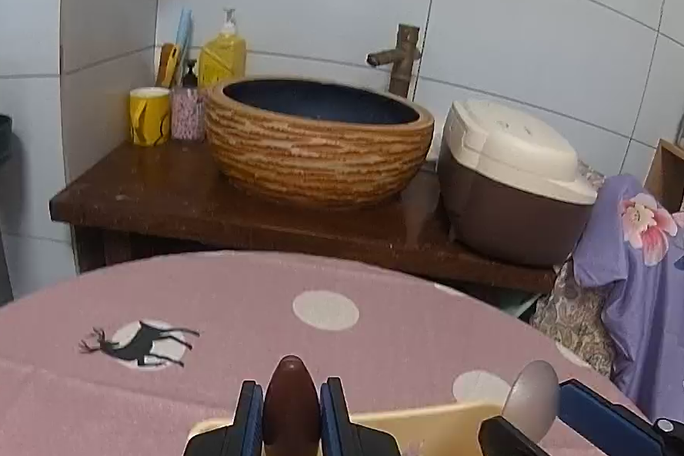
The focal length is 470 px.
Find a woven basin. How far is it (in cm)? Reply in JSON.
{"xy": [314, 144], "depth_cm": 61.4}
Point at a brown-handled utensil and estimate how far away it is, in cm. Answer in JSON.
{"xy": [292, 408], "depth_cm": 12.1}
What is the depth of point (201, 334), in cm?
44.9
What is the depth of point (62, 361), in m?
0.389
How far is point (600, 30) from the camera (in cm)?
81.7
